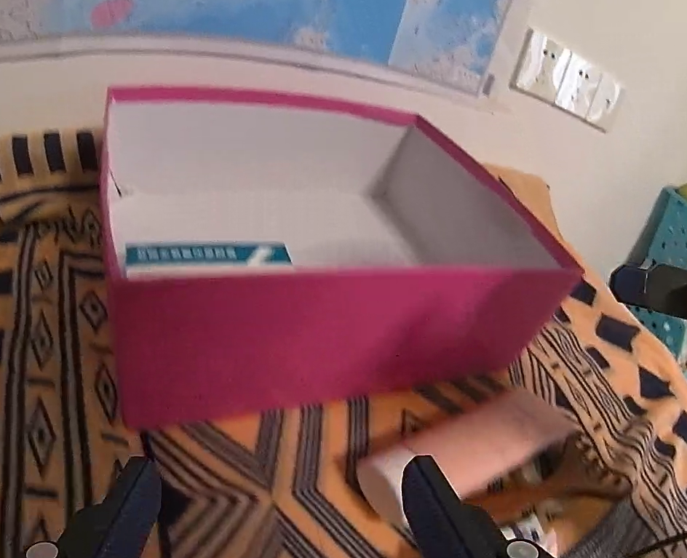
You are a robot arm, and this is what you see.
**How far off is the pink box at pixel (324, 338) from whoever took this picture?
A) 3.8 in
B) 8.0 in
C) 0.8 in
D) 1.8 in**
B

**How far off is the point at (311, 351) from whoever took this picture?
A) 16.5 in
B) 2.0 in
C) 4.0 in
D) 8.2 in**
D

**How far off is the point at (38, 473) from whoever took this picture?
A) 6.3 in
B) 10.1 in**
A

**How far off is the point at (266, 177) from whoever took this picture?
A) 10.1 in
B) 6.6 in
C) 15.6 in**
C

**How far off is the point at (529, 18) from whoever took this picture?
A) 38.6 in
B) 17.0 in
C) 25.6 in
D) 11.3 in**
B

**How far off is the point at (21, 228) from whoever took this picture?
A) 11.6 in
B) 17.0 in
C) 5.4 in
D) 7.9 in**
A

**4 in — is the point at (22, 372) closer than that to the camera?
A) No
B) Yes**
A

